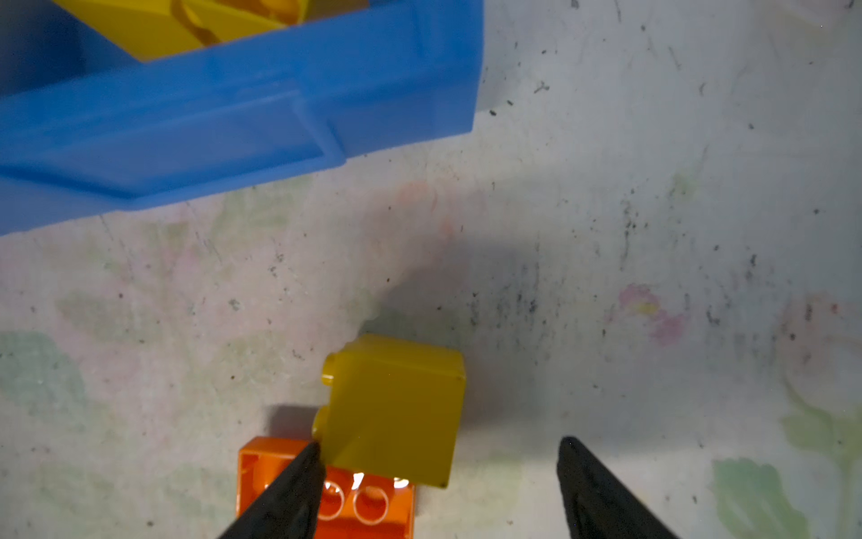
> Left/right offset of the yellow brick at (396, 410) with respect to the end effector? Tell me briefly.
12 mm left, more or less.
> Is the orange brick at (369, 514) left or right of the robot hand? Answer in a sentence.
Pretty sure it's left.
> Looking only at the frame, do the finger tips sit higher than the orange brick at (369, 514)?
Yes.
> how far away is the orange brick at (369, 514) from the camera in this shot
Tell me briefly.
About 108 mm from the camera.
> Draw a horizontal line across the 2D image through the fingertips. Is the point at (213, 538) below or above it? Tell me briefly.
The point at (213, 538) appears below the fingertips in the 2D image.
